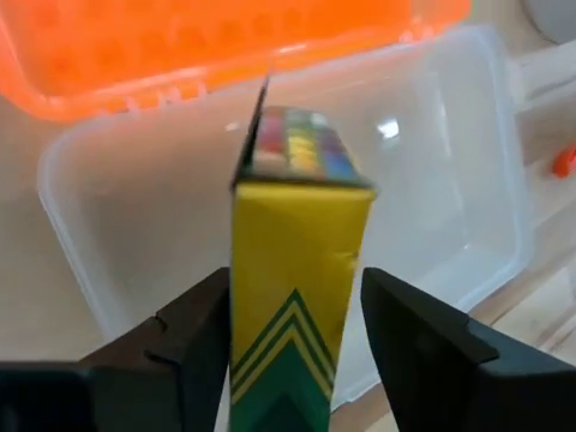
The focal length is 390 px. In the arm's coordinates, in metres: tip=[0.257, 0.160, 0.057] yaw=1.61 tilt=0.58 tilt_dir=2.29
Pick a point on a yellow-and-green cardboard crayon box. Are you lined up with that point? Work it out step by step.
Yellow-and-green cardboard crayon box: pixel (304, 193)
Spot straight below the gripper: (217, 262)
Gap right in the image: about -0.021 m (measured parallel to the ground, though from here the point appears right of the landing spot)
Gap up in the image: about 0.024 m
Image right, in the arm's axes = (cos(yaw), sin(yaw)) = (cos(1.61), sin(1.61)) = (-0.039, 0.999)
Image up, in the arm's axes = (-sin(yaw), cos(yaw)) = (-0.999, -0.039)
Move = gap right * image right + gap up * image up = -0.021 * (-0.039, 0.999) + 0.024 * (-0.999, -0.039) = (-0.023, -0.022) m
Target = tip + move = (0.257, 0.160) + (-0.023, -0.022) = (0.234, 0.138) m
Length of the move = sqrt((-0.023)^2 + (-0.022)^2) = 0.032 m
Lined up (within 0.02 m)? 0.032 >= 0.02, so no
